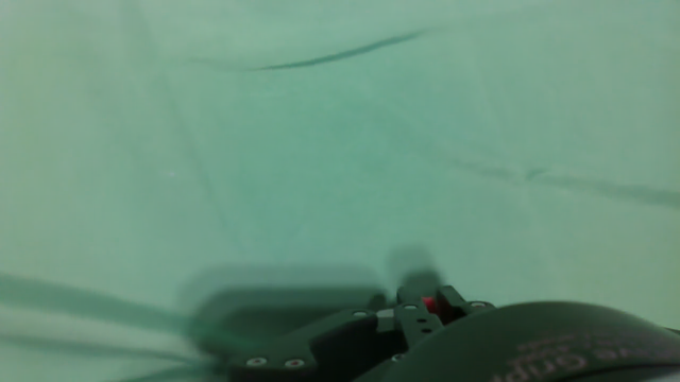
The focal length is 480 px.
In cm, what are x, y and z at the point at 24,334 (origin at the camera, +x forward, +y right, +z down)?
(20.9, -14.0, 6.2)

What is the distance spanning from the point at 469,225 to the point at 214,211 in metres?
0.14

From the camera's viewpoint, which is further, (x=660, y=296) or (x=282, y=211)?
(x=660, y=296)

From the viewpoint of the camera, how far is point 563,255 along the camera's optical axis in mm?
297

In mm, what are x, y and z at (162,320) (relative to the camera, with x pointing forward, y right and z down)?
(226, -87, 60)

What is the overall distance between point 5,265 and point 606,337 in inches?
9.16

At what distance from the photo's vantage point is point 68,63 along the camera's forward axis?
22.6 centimetres

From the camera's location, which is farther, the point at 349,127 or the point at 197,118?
the point at 349,127

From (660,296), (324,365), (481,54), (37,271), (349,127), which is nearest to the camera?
(324,365)

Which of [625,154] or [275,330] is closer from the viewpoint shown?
[275,330]

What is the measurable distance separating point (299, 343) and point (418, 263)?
15.8 cm

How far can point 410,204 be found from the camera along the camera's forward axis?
270 millimetres

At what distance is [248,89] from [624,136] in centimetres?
24.4

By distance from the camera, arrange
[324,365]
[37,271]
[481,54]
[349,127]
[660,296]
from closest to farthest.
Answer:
[324,365], [37,271], [349,127], [481,54], [660,296]

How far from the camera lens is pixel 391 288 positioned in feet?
0.86

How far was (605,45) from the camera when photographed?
0.32 metres

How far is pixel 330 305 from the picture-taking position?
0.829ft

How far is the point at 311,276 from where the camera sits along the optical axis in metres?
0.25

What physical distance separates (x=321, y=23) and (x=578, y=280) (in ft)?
0.71

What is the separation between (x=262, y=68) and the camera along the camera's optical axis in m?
0.25

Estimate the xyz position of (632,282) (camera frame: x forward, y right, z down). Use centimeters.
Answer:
(31.1, 18.4, 5.8)

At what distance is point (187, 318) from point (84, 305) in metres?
0.04

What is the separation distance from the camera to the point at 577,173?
304 mm
